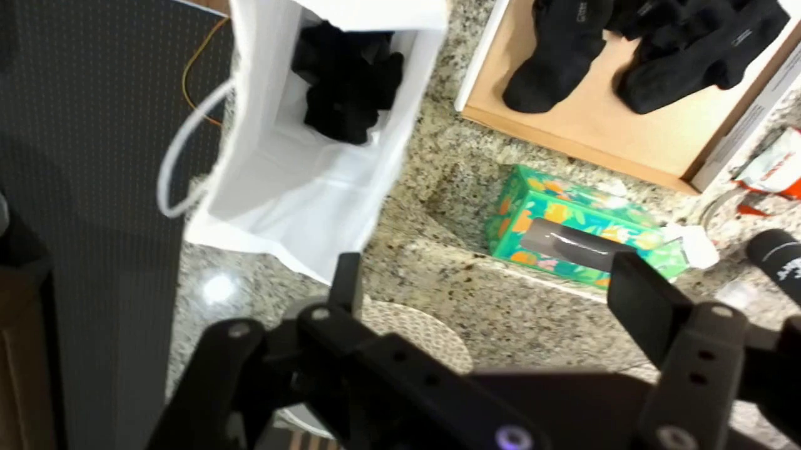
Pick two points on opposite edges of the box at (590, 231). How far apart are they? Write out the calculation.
Real span: about 14.2 cm
Endpoints: (575, 280), (603, 192)
Span in the image = sqrt((603 - 575)^2 + (280 - 192)^2) = 92 px
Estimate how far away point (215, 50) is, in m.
1.40
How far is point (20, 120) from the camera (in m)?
1.49
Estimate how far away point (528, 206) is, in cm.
64.0
